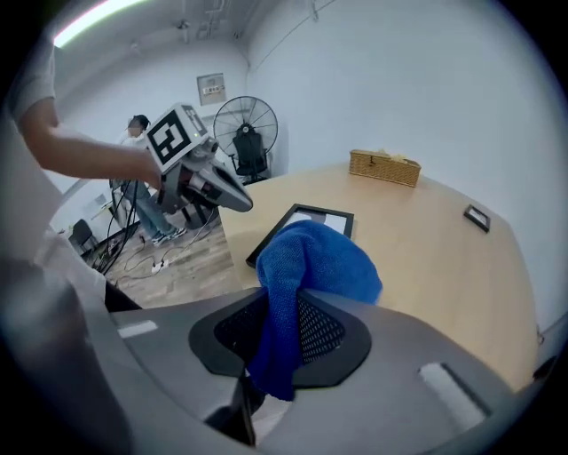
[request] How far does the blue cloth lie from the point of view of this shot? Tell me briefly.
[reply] I'd say 10.8 cm.
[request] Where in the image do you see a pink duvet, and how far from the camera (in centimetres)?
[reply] The camera can't see the pink duvet from here.
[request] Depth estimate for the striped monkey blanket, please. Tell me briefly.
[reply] There isn't a striped monkey blanket in this view.
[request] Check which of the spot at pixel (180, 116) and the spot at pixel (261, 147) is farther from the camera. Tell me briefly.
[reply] My answer is the spot at pixel (261, 147).
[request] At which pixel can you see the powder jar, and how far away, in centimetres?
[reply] I can't spot any powder jar.
